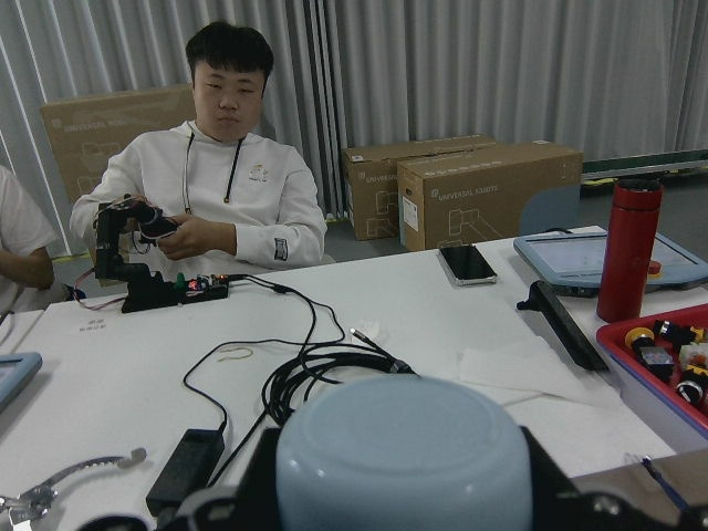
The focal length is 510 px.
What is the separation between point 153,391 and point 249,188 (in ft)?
2.187

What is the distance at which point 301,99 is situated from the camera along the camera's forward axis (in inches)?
116.29

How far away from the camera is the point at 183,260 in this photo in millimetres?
1206

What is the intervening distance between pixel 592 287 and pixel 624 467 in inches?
17.48

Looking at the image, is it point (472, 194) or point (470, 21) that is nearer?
point (472, 194)

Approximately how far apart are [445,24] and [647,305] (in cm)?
255.1

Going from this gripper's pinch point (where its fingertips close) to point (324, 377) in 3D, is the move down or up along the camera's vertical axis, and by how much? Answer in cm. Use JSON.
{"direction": "down", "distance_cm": 10.5}

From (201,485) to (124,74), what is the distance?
2737 mm

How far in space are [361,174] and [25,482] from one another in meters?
2.380

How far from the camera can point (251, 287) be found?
1.014m

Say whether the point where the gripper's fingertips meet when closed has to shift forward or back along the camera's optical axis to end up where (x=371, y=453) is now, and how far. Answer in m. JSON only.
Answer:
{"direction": "back", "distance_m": 0.050}

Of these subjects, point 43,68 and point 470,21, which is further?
point 470,21

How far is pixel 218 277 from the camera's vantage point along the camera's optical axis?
1.025 meters

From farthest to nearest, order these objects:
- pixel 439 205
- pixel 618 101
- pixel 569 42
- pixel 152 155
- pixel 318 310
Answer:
pixel 618 101
pixel 569 42
pixel 439 205
pixel 152 155
pixel 318 310

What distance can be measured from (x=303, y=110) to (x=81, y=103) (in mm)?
1154

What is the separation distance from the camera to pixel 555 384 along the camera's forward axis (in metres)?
0.689

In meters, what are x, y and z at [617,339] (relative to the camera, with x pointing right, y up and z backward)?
(0.365, -0.109, -0.724)

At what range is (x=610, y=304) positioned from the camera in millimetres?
802

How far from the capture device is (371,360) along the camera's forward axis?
74.9cm

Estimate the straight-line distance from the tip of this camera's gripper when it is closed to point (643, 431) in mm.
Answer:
570

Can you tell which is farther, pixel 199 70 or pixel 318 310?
pixel 199 70

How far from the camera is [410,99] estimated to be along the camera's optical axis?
307.8 centimetres

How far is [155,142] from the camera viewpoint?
1291 mm

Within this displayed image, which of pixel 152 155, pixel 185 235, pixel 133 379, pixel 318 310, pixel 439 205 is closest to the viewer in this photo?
pixel 133 379

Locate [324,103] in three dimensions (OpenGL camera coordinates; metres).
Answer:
(-0.207, 0.925, -2.976)

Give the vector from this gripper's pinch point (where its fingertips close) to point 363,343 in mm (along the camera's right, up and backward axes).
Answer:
(-6, -68, -647)

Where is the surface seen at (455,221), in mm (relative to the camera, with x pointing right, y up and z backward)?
(480, 205, -2588)
